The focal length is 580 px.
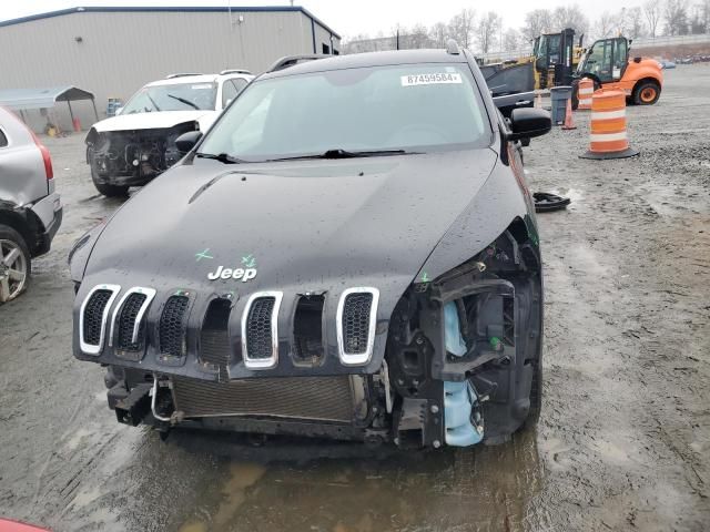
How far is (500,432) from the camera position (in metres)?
2.38

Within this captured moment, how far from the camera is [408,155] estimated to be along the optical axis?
3092 mm

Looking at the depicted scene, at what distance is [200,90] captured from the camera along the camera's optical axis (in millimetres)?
9609

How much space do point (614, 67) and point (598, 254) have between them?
59.0 ft

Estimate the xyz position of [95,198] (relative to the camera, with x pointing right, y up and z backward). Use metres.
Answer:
(-4.23, 1.10, -9.51)

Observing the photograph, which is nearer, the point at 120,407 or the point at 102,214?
the point at 120,407

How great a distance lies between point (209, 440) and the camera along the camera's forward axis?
251 cm

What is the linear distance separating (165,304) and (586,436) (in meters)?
2.02

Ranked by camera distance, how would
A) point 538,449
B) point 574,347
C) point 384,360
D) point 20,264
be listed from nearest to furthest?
1. point 384,360
2. point 538,449
3. point 574,347
4. point 20,264

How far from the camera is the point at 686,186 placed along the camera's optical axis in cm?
759

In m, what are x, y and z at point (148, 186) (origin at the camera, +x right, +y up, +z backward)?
(-1.15, 0.44, -3.24)

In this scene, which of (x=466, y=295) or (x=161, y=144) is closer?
(x=466, y=295)

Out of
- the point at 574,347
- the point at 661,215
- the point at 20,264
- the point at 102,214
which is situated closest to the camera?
the point at 574,347

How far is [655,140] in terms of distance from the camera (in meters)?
11.8

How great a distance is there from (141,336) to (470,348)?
126 centimetres

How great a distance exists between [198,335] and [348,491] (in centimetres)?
99

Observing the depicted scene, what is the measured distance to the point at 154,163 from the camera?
28.0 feet

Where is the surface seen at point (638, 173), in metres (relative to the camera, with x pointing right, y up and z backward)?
(4.22, 1.38, -8.67)

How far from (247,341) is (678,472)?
1918 mm

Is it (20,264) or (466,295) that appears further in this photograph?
(20,264)

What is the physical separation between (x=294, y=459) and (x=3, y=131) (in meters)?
4.35

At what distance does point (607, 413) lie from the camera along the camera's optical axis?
2938 mm

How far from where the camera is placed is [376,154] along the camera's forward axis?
3154mm
